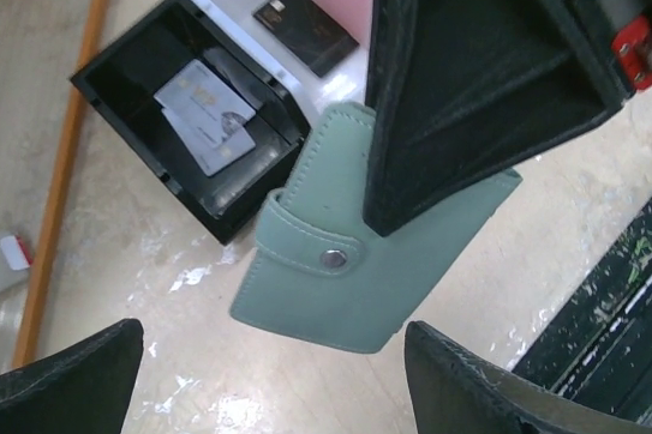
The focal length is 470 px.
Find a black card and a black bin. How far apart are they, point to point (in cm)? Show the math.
Black card: pixel (306, 29), depth ≈ 45.6 cm
Black bin: pixel (117, 92), depth ≈ 41.4 cm
Difference across the image ≈ 18.6 cm
Depth difference = 45.6 - 41.4 = 4.2 cm
Total distance = sqrt(difference across the image^2 + depth difference^2) = sqrt(18.6^2 + 4.2^2) = 19.1 cm
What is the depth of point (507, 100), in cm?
13.2
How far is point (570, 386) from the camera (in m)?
0.38
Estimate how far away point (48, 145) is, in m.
0.45
